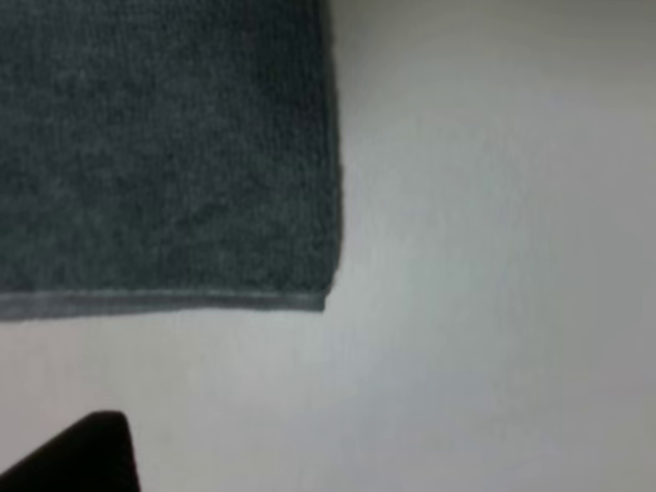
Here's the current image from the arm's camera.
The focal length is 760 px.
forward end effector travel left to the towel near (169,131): 0.083 meters
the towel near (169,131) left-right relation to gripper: Left
